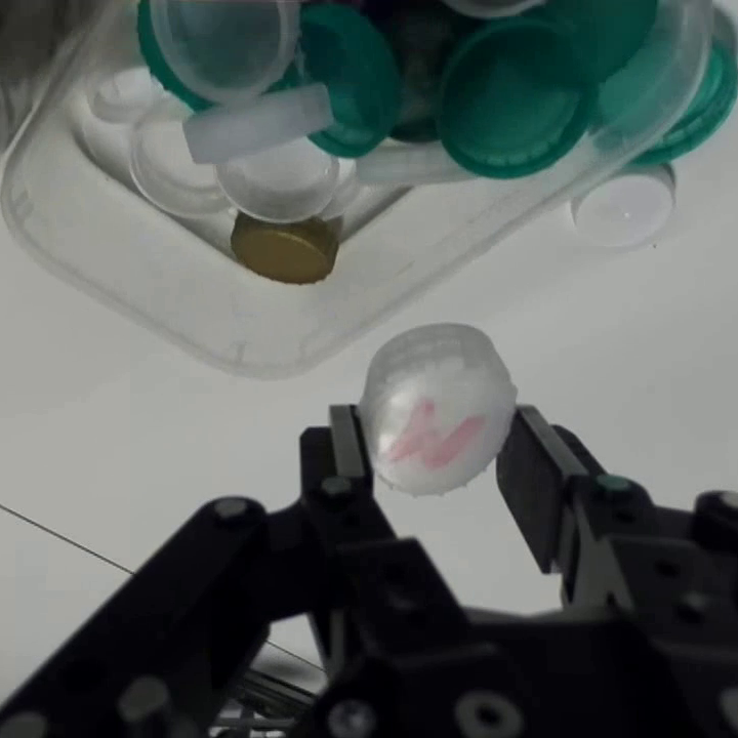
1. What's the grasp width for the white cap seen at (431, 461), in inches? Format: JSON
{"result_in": 1.4}
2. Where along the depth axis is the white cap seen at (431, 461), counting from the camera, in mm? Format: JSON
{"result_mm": 165}
